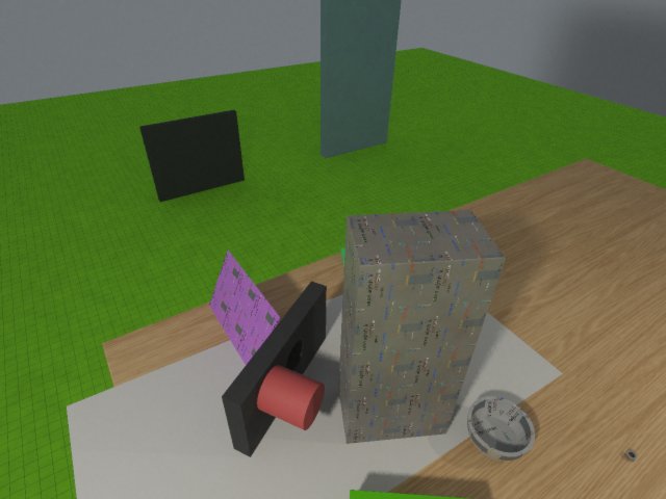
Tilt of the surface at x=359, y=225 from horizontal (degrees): 0°
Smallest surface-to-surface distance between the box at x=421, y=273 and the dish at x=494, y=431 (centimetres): 1.9 cm
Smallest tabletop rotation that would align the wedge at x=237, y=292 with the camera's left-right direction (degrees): 56°
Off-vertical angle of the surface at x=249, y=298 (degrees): 26°
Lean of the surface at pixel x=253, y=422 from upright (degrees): 0°
